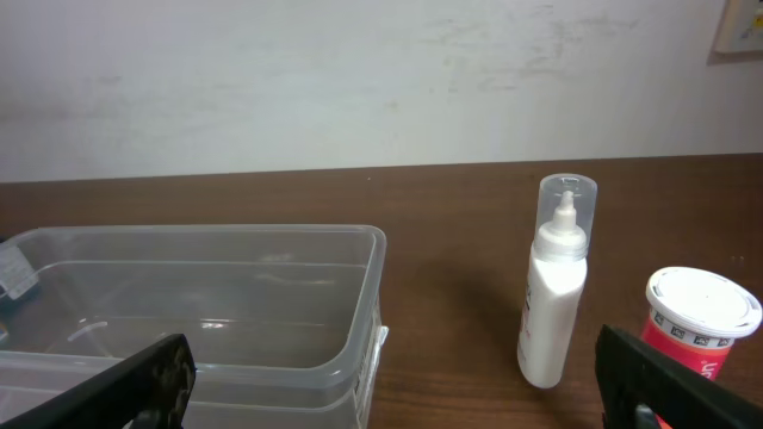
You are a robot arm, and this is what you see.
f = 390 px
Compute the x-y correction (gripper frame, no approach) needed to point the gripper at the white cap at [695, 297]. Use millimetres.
right: 154 millimetres, down: 44 millimetres

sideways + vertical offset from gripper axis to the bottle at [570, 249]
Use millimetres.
right: 108 millimetres, down: 38 millimetres

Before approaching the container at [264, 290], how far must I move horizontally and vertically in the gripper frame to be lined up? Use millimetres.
left: 95 millimetres, down: 119 millimetres

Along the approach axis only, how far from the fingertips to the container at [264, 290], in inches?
approximately 7.5 inches

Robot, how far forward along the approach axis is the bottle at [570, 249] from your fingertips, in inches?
approximately 4.7 inches

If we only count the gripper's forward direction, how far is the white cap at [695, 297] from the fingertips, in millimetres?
approximately 82 millimetres

